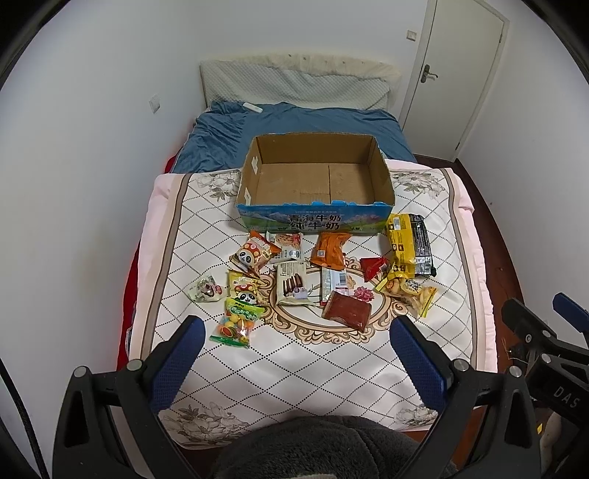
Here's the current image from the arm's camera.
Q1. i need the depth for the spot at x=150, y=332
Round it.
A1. ~38 centimeters

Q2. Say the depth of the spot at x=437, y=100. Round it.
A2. ~139 centimeters

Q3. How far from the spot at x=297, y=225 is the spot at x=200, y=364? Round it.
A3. ~36 centimeters

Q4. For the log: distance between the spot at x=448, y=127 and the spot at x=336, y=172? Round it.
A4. ~197 centimeters

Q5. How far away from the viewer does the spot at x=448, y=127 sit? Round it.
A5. ~161 centimeters

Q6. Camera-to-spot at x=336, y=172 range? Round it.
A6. ~62 centimeters

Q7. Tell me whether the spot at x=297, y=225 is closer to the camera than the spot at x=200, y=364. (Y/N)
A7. N

